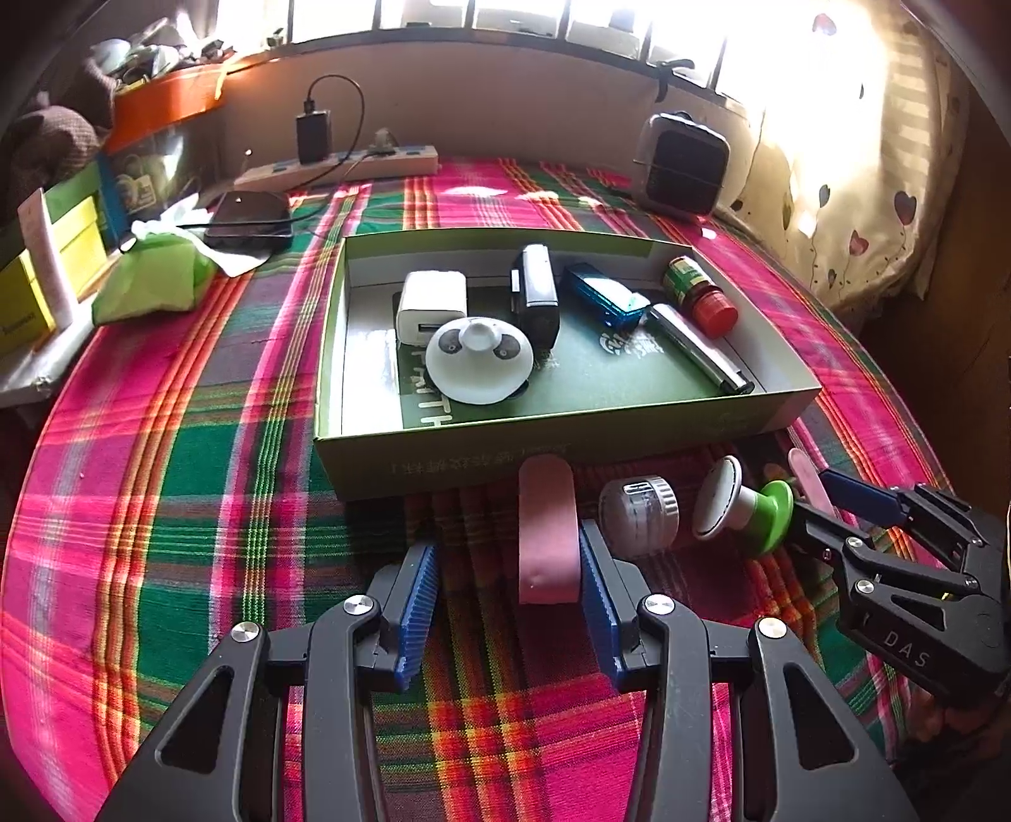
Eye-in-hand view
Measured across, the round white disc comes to 4.6 centimeters.
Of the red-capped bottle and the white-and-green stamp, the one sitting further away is the red-capped bottle.
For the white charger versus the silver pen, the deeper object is the silver pen.
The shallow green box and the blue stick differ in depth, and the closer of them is the shallow green box.
